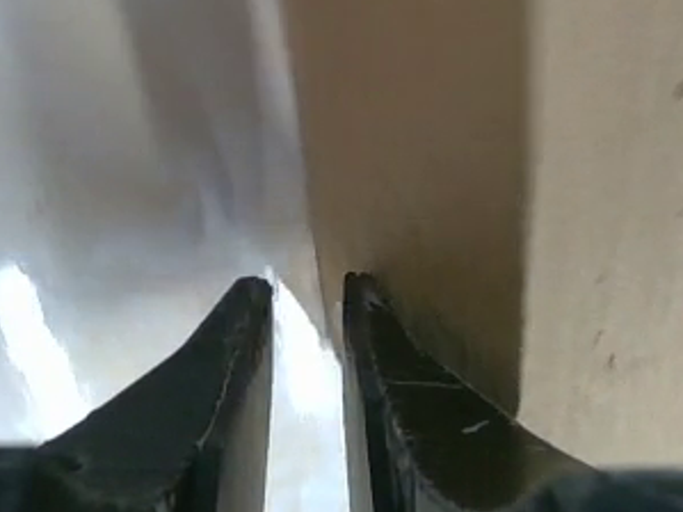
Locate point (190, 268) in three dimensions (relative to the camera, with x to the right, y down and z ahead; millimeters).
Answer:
(-26, 2, 155)

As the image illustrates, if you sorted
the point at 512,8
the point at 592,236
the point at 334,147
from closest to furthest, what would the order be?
the point at 512,8 < the point at 592,236 < the point at 334,147

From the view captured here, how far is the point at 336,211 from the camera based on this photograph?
0.14m

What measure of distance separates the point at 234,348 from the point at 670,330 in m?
0.06

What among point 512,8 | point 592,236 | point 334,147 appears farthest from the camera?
point 334,147

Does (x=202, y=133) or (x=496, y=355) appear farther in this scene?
(x=202, y=133)

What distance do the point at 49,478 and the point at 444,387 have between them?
0.216ft

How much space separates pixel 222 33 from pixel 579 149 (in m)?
0.06

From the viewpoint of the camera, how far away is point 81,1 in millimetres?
116

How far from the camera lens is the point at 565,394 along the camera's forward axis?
11.4 cm

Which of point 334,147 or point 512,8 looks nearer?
point 512,8

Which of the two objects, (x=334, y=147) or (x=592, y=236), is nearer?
(x=592, y=236)

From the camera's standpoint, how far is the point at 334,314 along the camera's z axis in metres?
0.17

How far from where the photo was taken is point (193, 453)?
0.08 metres

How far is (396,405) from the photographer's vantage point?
0.09 meters

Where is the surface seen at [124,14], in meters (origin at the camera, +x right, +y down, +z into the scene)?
(-0.030, -0.033, 0.120)

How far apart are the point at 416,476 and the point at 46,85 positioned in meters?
0.08

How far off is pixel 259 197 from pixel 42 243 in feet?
0.12

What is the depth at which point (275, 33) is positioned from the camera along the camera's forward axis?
0.440ft

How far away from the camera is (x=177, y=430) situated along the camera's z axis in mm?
85

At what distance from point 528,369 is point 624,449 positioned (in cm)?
3.6

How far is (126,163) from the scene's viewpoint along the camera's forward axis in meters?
0.14

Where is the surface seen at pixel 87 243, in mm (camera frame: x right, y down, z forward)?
(-41, -2, 141)
